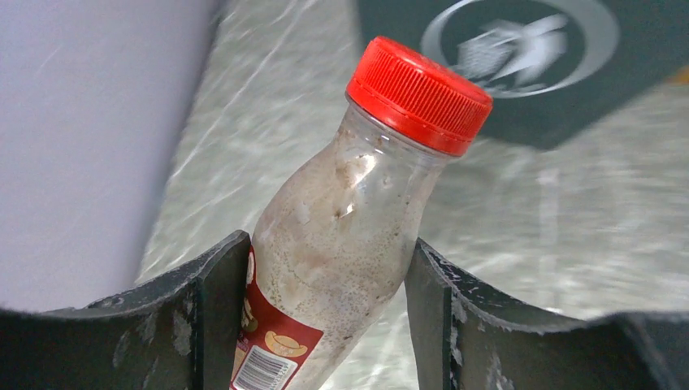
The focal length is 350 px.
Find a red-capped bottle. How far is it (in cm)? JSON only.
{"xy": [335, 231], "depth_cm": 9.9}
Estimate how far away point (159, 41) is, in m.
0.451
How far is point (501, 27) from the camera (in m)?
0.264
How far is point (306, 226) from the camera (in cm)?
9.9
